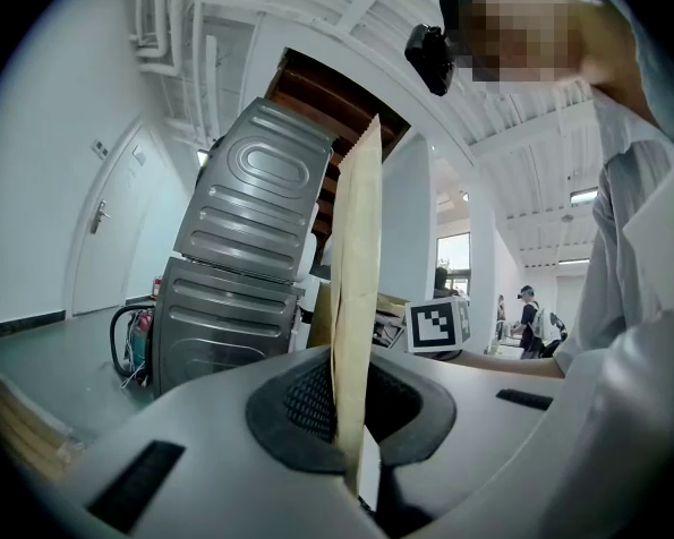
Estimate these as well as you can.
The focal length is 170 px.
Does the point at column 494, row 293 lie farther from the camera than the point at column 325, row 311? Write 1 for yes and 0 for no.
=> 1
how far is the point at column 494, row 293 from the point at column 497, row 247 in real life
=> That's roughly 1.8 feet.
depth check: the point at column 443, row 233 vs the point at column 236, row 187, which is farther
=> My answer is the point at column 443, row 233.
